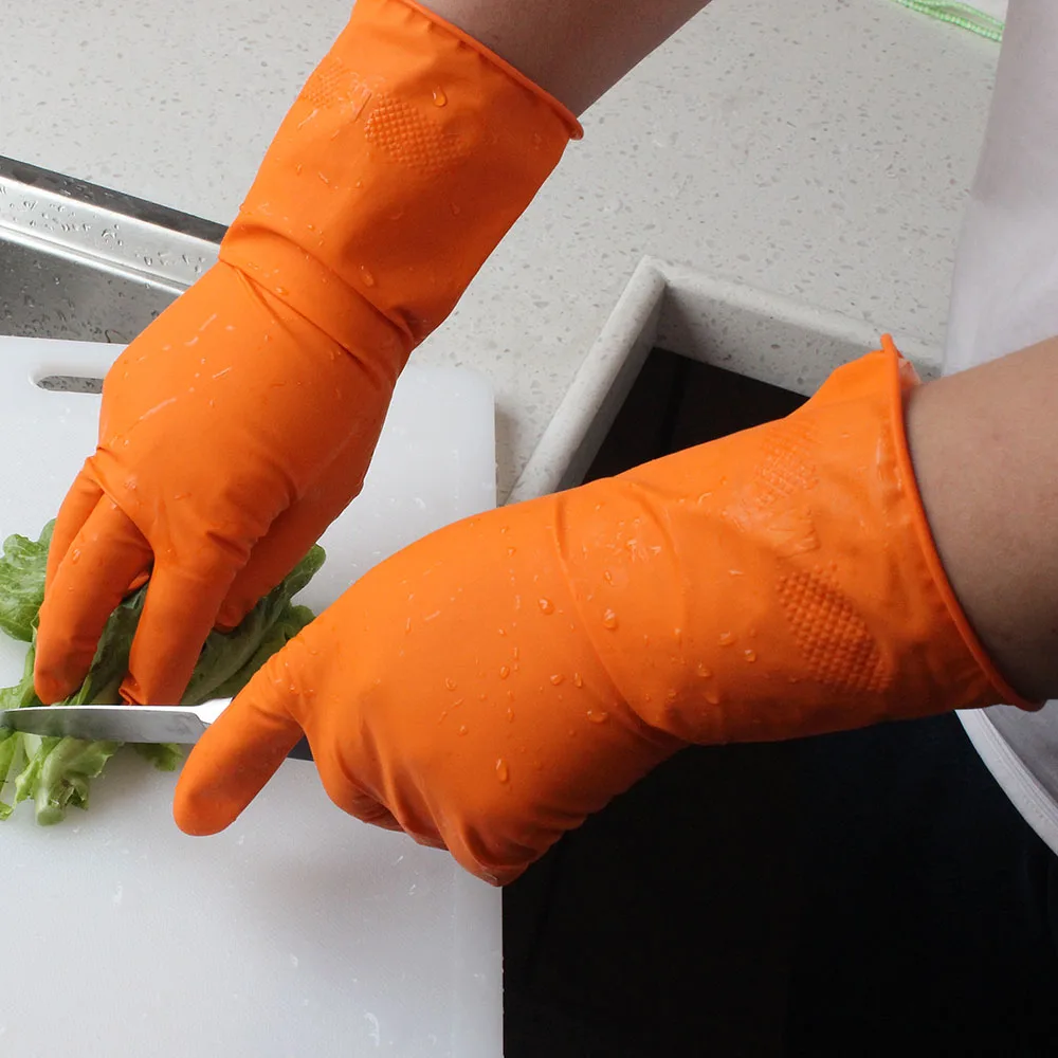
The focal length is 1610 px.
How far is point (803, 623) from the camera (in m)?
0.490
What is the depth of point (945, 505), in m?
0.475
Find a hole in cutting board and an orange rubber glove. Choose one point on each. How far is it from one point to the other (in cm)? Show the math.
Hole in cutting board: at (70, 384), depth ≈ 77.2 cm
Orange rubber glove: at (619, 637), depth ≈ 50.3 cm
Gap in the image plane ≈ 26.9 cm
Depth gap = 77.2 - 50.3 = 26.9 cm
Distance = √(gap in the image plane² + depth gap²) = √(26.9² + 26.9²) = 38.0 cm
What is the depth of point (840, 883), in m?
0.655
